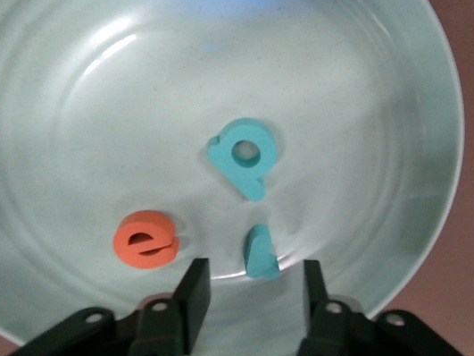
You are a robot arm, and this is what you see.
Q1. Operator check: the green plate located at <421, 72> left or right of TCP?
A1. right

